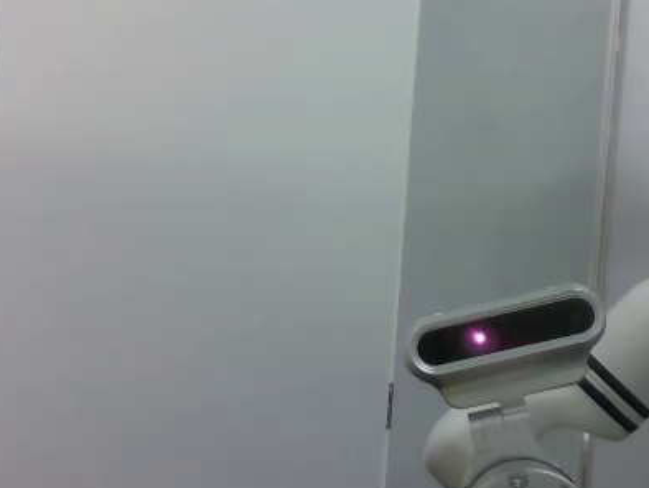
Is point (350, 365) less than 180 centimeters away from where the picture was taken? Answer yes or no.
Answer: Yes
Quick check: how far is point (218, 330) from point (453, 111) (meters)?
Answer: Somewhere around 0.334 meters.
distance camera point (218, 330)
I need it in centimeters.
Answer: Looks like 97.0 centimeters.
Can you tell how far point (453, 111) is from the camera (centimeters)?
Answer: Somewhere near 104.5 centimeters.
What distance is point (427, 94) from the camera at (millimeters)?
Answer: Roughly 1043 millimeters.
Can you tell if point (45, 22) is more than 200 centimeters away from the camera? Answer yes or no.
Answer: No
